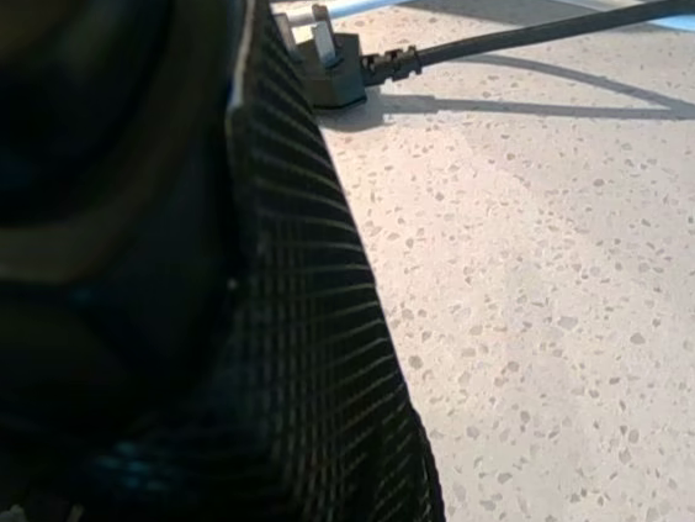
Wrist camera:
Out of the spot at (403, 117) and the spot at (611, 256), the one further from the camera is the spot at (403, 117).
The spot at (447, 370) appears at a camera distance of 239 mm.
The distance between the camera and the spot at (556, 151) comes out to 298 mm.
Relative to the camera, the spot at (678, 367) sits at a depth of 236 mm.
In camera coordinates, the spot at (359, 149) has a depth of 301 mm.
